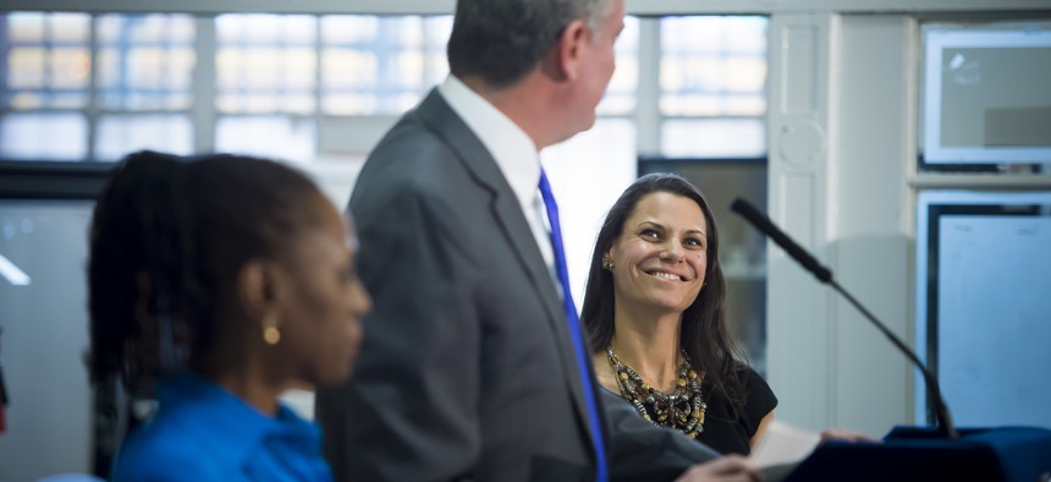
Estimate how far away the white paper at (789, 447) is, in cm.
282.6
